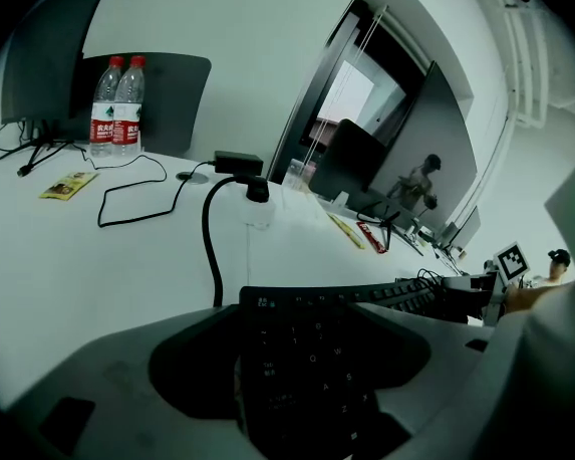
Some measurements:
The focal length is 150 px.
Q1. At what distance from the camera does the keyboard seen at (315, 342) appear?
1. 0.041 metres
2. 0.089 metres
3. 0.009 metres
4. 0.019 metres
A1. 2

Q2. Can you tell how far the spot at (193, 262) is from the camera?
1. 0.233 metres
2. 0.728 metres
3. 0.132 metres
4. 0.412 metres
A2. 3

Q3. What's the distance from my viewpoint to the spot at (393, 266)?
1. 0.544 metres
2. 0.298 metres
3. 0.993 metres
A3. 2

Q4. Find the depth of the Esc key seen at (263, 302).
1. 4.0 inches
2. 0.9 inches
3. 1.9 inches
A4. 1

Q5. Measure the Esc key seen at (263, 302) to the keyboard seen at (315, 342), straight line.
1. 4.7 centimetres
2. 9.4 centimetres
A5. 1

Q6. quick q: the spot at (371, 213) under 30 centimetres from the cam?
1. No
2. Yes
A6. 1

